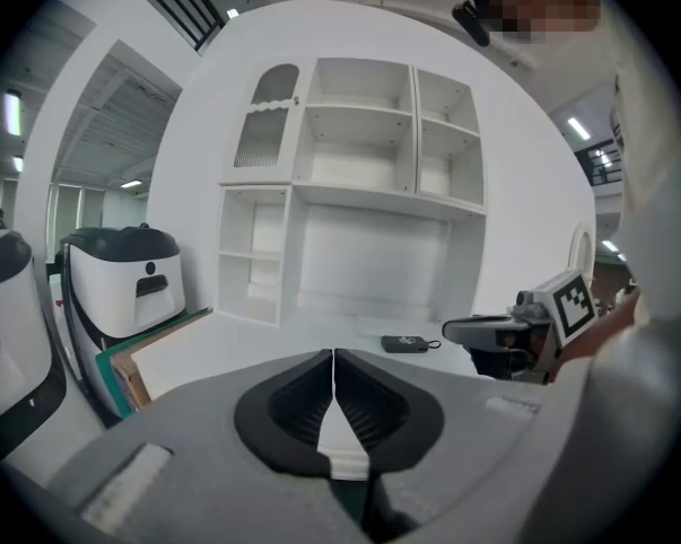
Q1. Estimate the distance between the camera and the white shelf hutch @ (357,194).
A1. 56 cm

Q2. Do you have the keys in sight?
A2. nope

Q3. How much distance lies between the spot at (328,111) and the spot at (191,330), point to point?
A3. 93 cm

